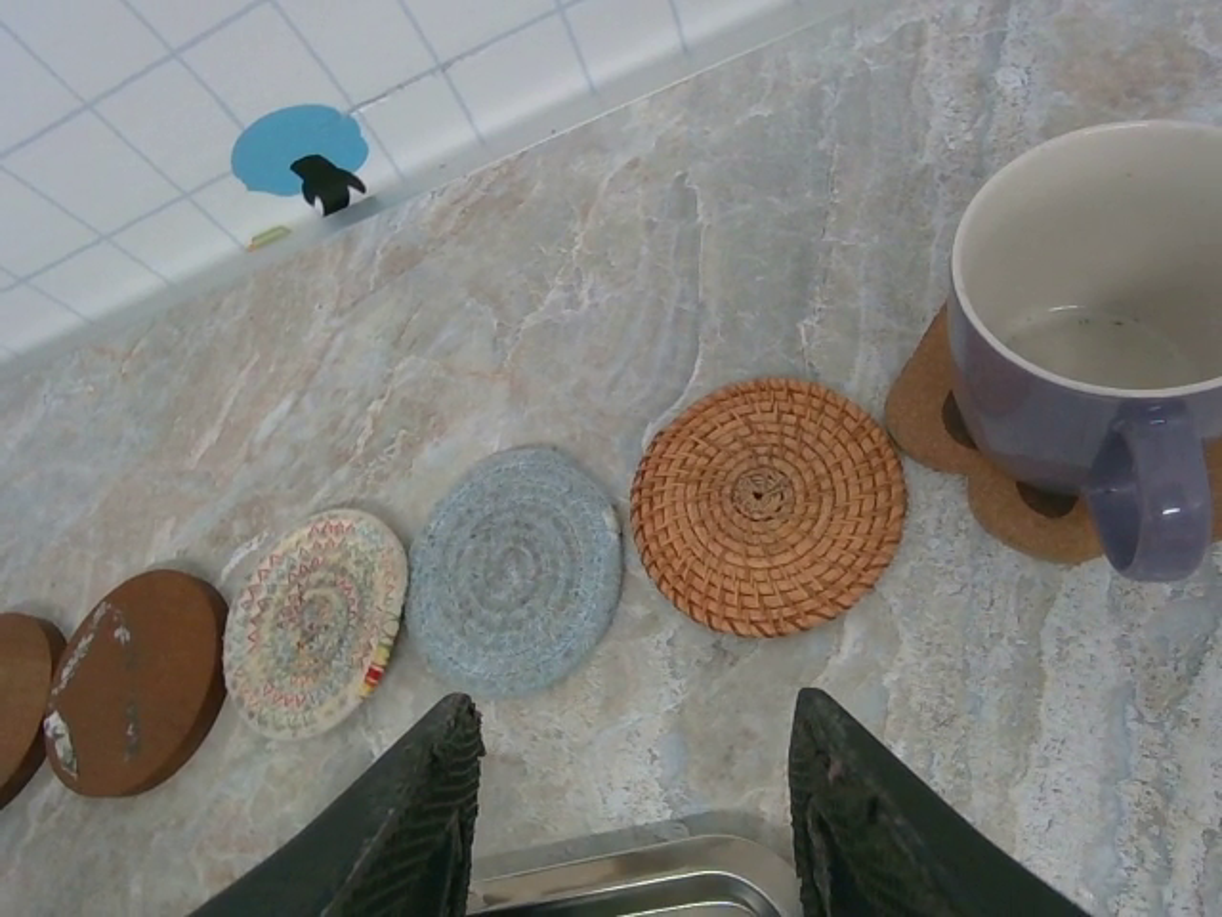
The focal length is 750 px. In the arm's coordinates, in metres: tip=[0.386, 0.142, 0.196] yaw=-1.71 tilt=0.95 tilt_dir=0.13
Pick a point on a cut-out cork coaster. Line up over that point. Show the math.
Cut-out cork coaster: at (927, 409)
Where the gripper would land: (826, 785)
Gap right in the picture ≈ 0.054 m
Gap up in the picture ≈ 0.131 m
Picture right, in the arm's axes = (cos(yaw), sin(yaw)) = (cos(-1.71), sin(-1.71)) = (-0.139, -0.990)
Picture up, in the arm's axes = (-sin(yaw), cos(yaw)) = (0.990, -0.139)
Move = gap right * picture right + gap up * picture up = 0.054 * (-0.139, -0.990) + 0.131 * (0.990, -0.139) = (0.122, -0.072) m
New position = tip + move = (0.386, 0.142) + (0.122, -0.072) = (0.508, 0.070) m
Length of the move = sqrt(0.122^2 + (-0.072)^2) = 0.142 m
Lined up already (within 0.02 m)? 0.142 >= 0.02, so no
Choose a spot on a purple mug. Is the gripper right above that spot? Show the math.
Purple mug: at (1098, 325)
Where the gripper would land: (826, 785)
Gap right in the picture ≈ 0.116 m
Gap up in the picture ≈ 0.150 m
Picture right, in the arm's axes = (cos(yaw), sin(yaw)) = (cos(-1.71), sin(-1.71)) = (-0.139, -0.990)
Picture up, in the arm's axes = (-sin(yaw), cos(yaw)) = (0.990, -0.139)
Move = gap right * picture right + gap up * picture up = 0.116 * (-0.139, -0.990) + 0.150 * (0.990, -0.139) = (0.132, -0.136) m
New position = tip + move = (0.386, 0.142) + (0.132, -0.136) = (0.518, 0.006) m
Length of the move = sqrt(0.132^2 + (-0.136)^2) = 0.190 m
Lined up (within 0.02 m)? 0.190 >= 0.02, so no
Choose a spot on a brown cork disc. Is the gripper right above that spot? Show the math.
Brown cork disc: at (134, 677)
Where the gripper would land: (826, 785)
Gap right in the picture ≈ -0.323 m
Gap up in the picture ≈ 0.052 m
Picture right, in the arm's axes = (cos(yaw), sin(yaw)) = (cos(-1.71), sin(-1.71)) = (-0.139, -0.990)
Picture up, in the arm's axes = (-sin(yaw), cos(yaw)) = (0.990, -0.139)
Move = gap right * picture right + gap up * picture up = -0.323 * (-0.139, -0.990) + 0.052 * (0.990, -0.139) = (0.096, 0.313) m
New position = tip + move = (0.386, 0.142) + (0.096, 0.313) = (0.482, 0.455) m
Length of the move = sqrt(0.096^2 + 0.313^2) = 0.327 m
Lined up (within 0.02 m)? 0.327 >= 0.02, so no
